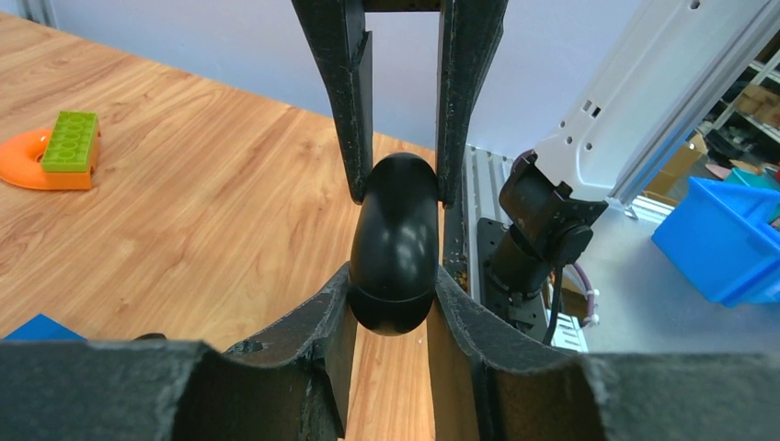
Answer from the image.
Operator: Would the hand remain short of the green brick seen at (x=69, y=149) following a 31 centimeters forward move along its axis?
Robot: Nope.
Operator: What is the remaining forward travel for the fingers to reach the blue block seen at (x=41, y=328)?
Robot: Around 25 millimeters.
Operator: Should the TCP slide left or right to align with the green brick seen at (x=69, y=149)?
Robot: Left.
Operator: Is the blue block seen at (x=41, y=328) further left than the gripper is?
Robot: Yep.
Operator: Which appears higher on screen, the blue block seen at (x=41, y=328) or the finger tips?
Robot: The finger tips.
